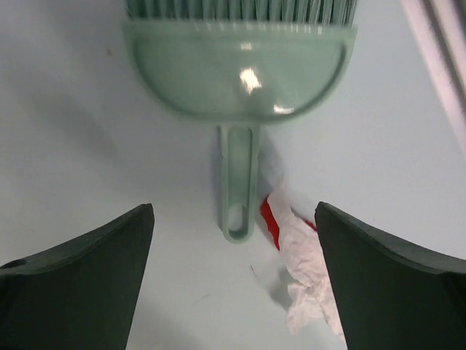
the pale green brush offset from the gripper tips along pointing direction ... 6 centimeters
